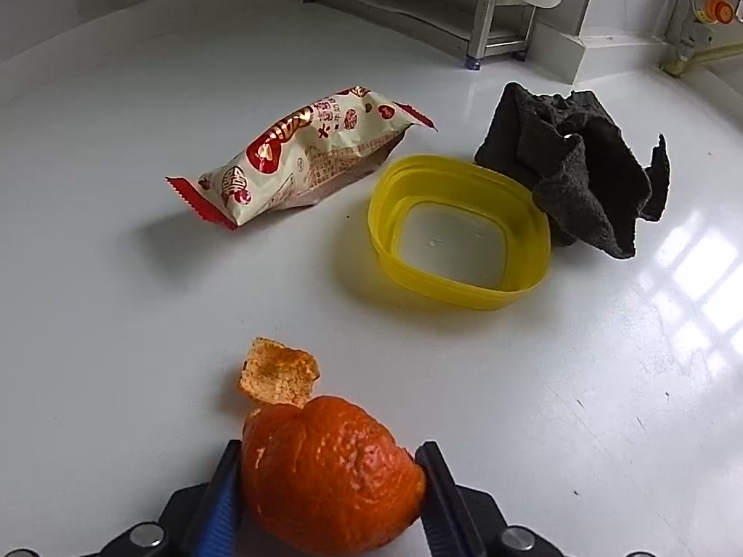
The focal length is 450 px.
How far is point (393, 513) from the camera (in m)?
0.093
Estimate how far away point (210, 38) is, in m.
0.300
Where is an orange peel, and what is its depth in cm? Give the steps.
Pixel: (281, 373)
Edge pixels: (243, 364), (312, 388)
Size in the image = √((312 − 243)² + (388 − 364)²) = 73 px
Physical size ≈ 2.2 cm
Depth = focal length × physical size ÷ size in the image = 450 × 2.2 ÷ 73 = 13.6 cm
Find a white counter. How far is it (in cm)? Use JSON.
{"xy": [41, 362], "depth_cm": 14.2}
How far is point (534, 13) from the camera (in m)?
0.266
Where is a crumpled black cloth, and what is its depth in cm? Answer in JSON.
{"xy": [580, 165], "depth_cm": 13.3}
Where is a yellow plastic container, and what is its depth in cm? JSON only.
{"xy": [383, 246], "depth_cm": 16.9}
